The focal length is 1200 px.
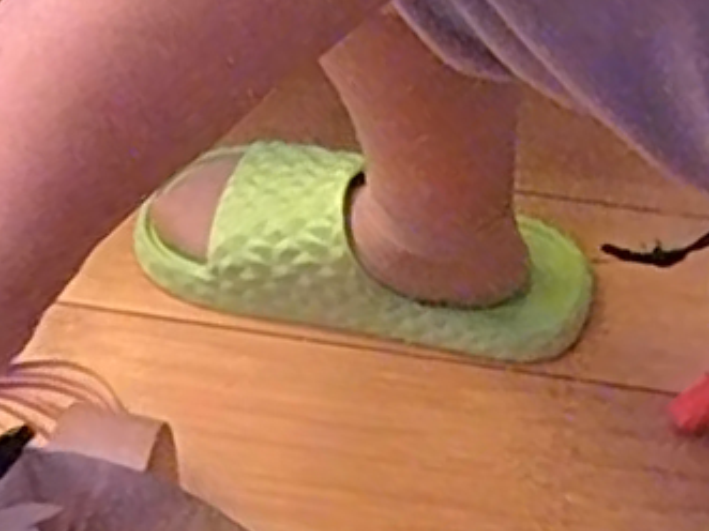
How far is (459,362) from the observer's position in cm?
72.5

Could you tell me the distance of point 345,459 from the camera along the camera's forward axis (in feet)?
2.27

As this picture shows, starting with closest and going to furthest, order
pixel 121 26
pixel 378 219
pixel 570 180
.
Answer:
pixel 121 26, pixel 378 219, pixel 570 180

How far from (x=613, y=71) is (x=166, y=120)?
0.17 meters

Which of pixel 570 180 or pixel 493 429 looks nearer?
pixel 493 429

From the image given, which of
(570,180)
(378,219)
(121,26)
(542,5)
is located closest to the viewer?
(121,26)

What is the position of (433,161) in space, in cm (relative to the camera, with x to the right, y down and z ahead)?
(4.3, -5.6, 65.5)

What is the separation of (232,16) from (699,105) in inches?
7.37

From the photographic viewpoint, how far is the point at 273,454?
686 millimetres

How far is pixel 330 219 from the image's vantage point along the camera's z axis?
0.67 m

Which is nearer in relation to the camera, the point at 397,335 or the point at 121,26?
the point at 121,26

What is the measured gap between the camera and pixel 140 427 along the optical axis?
40.1 centimetres

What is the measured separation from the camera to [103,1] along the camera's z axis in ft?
0.88

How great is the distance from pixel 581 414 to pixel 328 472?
0.506 ft

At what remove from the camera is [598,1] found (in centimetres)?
37.8

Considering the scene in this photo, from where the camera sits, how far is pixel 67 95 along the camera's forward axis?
10.63 inches

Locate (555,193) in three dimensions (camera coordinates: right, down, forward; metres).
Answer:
(0.129, -0.046, 0.782)

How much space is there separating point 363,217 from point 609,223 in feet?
0.67

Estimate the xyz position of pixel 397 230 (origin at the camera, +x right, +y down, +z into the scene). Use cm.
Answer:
(2.3, -1.9, 66.7)

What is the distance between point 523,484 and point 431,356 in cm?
9.3

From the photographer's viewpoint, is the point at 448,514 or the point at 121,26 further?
the point at 448,514

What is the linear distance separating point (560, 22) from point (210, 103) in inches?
5.35

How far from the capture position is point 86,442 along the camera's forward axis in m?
0.40
